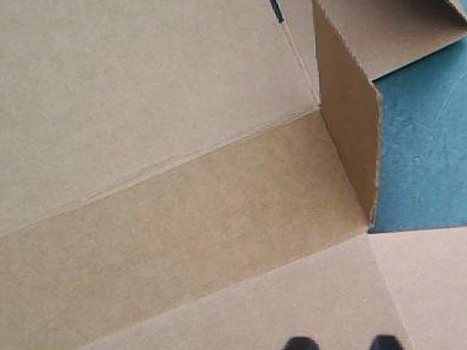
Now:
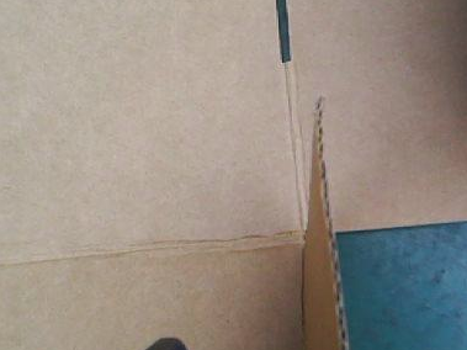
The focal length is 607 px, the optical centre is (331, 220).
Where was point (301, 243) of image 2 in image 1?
[318, 109]
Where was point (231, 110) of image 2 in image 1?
[259, 56]
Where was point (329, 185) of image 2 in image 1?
[323, 76]
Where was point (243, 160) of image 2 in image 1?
[273, 79]
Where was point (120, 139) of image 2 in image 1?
[204, 90]
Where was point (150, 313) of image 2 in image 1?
[249, 170]
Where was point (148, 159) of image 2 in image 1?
[222, 95]
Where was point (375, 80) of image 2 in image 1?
[330, 18]
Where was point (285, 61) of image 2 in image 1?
[280, 23]
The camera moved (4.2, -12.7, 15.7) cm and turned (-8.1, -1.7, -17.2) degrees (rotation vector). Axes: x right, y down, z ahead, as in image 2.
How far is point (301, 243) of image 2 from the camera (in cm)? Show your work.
Match in image 1: (318, 109)
Lens distortion: small
Corrected for the turn = (318, 109) rotated by (8.1, 1.7, 17.2) degrees = (383, 22)
Disparity in y = 22 - 243 = -221 px
Pixels from centre = 22 - 220 = -198 px
Depth = (focal length * move down - pixels from centre * move ahead) / disparity = (607 * (-12.7) - (-198) * 15.7) / (-221) = (-7708.9 - (-3108.6)) / (-221) = -4600.3 / (-221) = 20.8 cm
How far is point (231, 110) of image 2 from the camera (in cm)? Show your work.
Match in image 1: (259, 56)
Lens distortion: small
Corrected for the turn = (259, 56) rotated by (8.1, 1.7, 17.2) degrees = (341, -51)
Disparity in y = -51 - 110 = -161 px
Pixels from centre = -51 - 220 = -271 px
Depth = (focal length * move down - pixels from centre * move ahead) / disparity = (607 * (-12.7) - (-271) * 15.7) / (-161) = (-7708.9 - (-4254.7)) / (-161) = -3454.2 / (-161) = 21.5 cm
